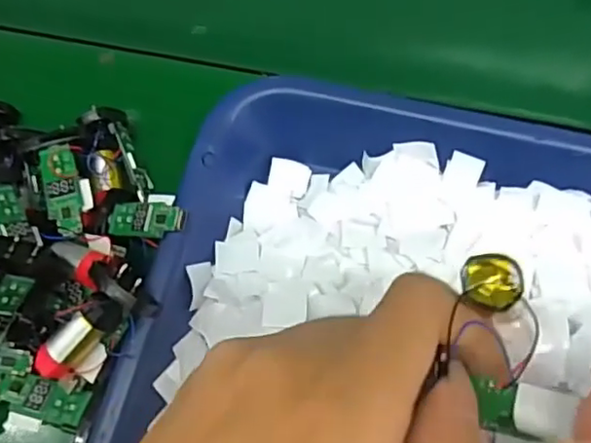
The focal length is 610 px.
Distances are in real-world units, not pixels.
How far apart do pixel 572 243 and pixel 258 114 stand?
15.5 cm

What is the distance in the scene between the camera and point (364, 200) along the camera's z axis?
0.946 ft

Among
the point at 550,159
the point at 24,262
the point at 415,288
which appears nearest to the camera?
the point at 415,288

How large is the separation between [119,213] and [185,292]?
51mm

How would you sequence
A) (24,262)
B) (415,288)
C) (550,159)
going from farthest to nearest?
1. (550,159)
2. (24,262)
3. (415,288)

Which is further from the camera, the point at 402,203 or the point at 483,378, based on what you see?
the point at 402,203

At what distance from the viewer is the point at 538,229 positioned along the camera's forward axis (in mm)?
276

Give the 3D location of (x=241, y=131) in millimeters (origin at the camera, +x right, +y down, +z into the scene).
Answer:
(-25, -42, 283)

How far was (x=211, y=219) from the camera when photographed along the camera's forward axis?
277 mm

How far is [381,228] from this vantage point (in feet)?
0.926

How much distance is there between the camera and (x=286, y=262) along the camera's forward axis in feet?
0.907

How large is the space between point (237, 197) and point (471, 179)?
111 mm

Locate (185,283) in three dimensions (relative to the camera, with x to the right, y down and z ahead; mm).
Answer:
(-47, 27, 264)

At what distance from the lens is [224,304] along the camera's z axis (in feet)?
0.874

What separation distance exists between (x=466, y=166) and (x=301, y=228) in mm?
84

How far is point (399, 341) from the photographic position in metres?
0.147

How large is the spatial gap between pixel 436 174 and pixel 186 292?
0.128 meters

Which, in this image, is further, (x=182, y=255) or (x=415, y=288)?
(x=182, y=255)

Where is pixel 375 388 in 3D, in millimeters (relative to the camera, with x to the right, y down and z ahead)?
(18, 37, 137)

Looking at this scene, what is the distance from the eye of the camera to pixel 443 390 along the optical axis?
0.154m

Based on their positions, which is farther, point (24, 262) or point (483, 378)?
point (24, 262)

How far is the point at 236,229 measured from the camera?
0.288m

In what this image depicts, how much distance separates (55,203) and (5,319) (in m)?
0.055
